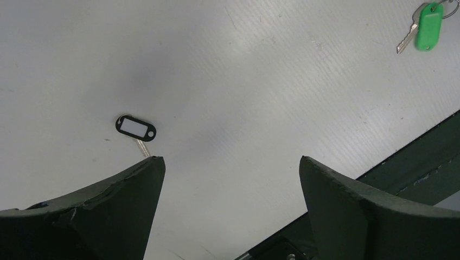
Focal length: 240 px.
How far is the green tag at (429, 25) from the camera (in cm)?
26.3
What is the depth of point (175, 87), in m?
0.269
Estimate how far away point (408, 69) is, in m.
0.272
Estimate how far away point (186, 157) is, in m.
0.307
